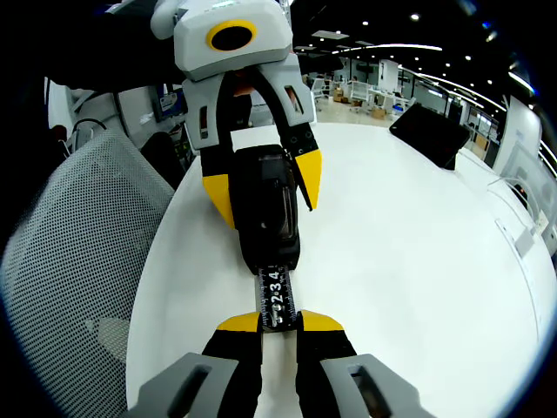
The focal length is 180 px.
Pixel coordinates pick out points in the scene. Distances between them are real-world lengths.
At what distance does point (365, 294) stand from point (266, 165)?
4.94 inches

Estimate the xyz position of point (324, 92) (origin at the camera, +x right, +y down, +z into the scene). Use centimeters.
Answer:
(109.3, -320.1, 366.6)

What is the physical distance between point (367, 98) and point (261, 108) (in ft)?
12.137

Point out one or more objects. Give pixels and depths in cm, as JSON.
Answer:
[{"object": "tape measure", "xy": [267, 204], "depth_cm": 11.8}, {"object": "blade", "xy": [276, 300], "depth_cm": 12.2}]

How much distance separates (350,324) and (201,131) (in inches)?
7.30

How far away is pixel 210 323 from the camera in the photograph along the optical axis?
12.0cm

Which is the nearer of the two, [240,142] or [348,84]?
[240,142]

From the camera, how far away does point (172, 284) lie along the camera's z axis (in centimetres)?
14.5

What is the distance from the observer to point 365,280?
5.47 inches

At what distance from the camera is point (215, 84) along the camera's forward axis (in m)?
0.105

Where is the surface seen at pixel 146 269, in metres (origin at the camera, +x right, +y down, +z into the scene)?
(-0.143, 0.051, 0.156)

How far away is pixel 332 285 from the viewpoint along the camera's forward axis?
14.0 centimetres

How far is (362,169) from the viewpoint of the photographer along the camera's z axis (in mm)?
266

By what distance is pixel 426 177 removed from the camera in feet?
0.842

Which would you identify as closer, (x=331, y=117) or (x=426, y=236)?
(x=426, y=236)

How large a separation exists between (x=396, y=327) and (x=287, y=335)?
86 millimetres

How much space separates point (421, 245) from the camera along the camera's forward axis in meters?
0.157
